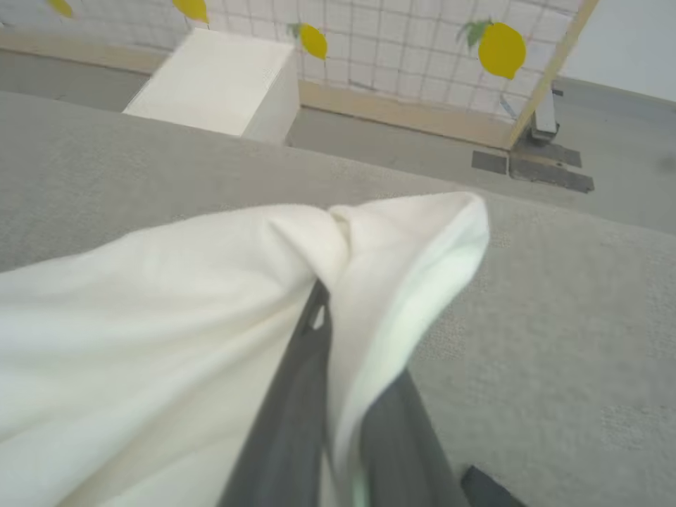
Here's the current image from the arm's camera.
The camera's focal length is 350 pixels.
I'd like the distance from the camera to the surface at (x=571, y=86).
roughly 31.1 inches
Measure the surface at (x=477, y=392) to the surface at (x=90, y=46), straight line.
roughly 41.8 inches
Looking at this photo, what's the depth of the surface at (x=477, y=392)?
roughly 6.9 inches
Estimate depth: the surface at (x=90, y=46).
roughly 31.1 inches
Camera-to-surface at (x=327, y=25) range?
roughly 24.4 inches
